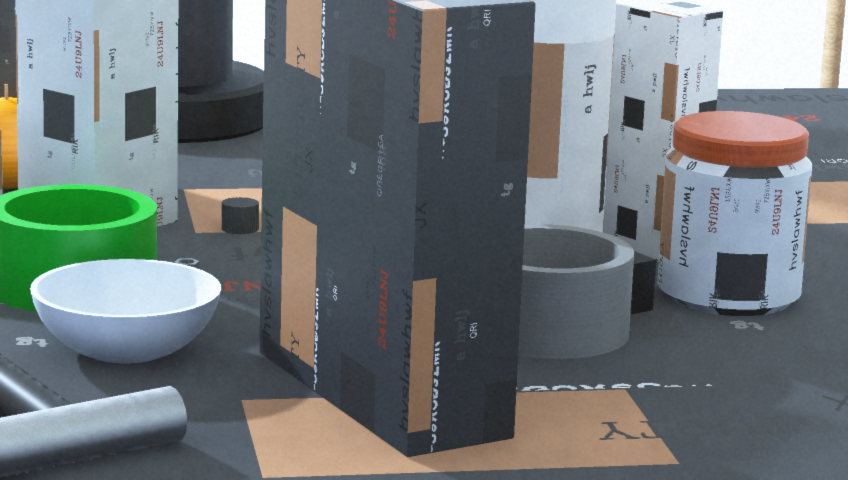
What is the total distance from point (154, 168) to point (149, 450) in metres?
0.371

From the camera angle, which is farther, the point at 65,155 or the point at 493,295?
the point at 65,155

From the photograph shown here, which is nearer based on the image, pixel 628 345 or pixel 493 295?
pixel 493 295

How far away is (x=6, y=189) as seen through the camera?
59.52 inches

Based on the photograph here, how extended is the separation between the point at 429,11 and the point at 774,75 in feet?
9.287

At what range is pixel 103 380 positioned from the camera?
1.174m

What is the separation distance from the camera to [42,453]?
41.14 inches

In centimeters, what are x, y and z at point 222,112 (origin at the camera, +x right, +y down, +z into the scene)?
(-14.4, -9.1, 164.7)

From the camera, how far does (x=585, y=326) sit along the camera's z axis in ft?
4.032

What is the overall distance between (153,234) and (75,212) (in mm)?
68

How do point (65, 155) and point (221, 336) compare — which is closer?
point (221, 336)

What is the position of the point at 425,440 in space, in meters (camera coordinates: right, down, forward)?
(0.001, 0.095, 1.090)

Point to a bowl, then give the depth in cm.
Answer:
(125, 297), 125.3 cm

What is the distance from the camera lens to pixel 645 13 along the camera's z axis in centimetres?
137.7

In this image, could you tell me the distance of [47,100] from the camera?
1.396m

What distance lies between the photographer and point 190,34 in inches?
65.02

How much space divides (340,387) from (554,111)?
24.1cm

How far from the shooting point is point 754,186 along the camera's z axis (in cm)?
128.3
